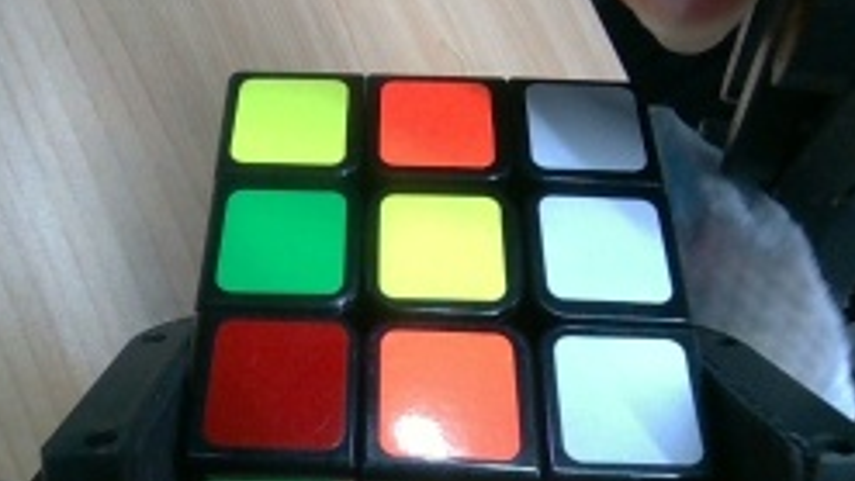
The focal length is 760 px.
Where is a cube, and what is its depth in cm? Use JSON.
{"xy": [451, 271], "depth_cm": 7.7}
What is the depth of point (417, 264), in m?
0.08
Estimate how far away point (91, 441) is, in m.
0.06
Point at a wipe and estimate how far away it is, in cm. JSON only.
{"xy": [745, 271], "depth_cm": 10.5}
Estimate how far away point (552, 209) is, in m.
0.08
